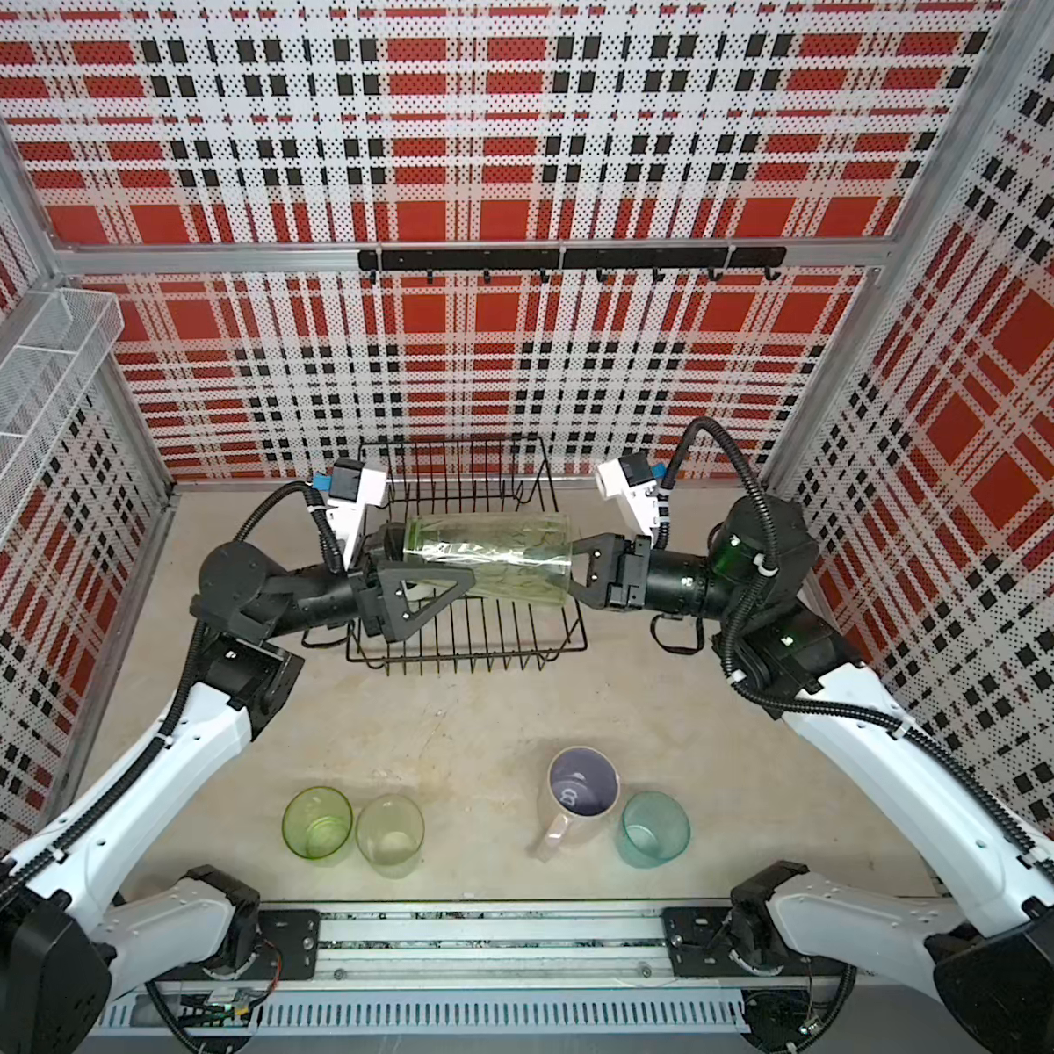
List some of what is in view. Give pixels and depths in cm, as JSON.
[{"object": "green glass cup", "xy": [318, 822], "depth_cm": 83.1}, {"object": "pale green glass cup", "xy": [390, 819], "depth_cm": 73.9}]
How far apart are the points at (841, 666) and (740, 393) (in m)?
0.760
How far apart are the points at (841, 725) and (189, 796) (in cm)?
49.5
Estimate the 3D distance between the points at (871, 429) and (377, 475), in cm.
85.7
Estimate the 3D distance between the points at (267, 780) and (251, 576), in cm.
50.1
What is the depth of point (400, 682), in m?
0.962
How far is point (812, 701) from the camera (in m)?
0.493
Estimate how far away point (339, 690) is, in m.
0.966
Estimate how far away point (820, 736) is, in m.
0.495
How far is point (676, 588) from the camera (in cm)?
56.3
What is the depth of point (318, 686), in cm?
96.9
